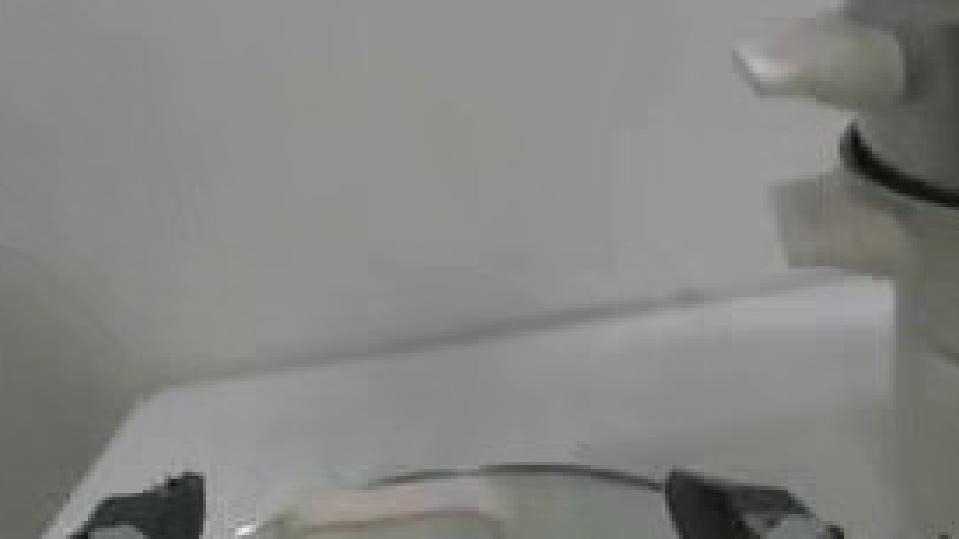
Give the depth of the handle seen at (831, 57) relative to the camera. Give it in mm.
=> 372
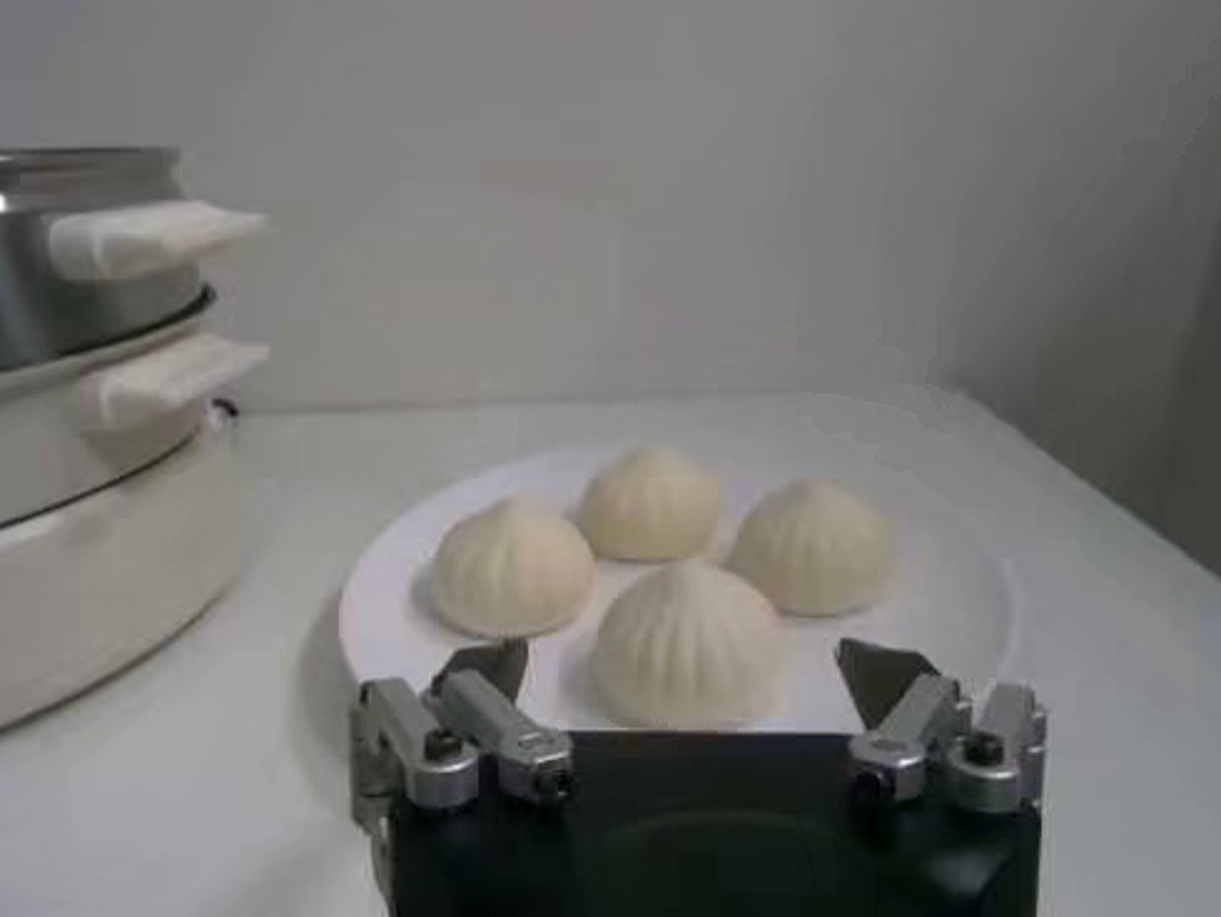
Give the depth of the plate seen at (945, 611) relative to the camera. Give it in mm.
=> 393
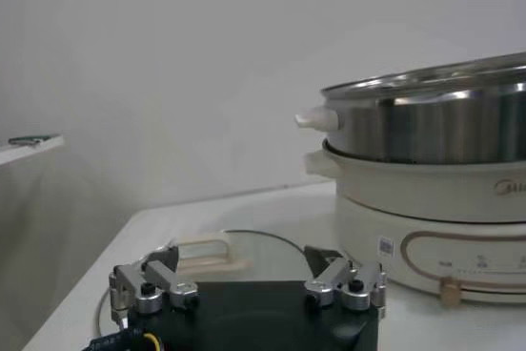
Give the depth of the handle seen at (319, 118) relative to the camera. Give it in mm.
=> 371
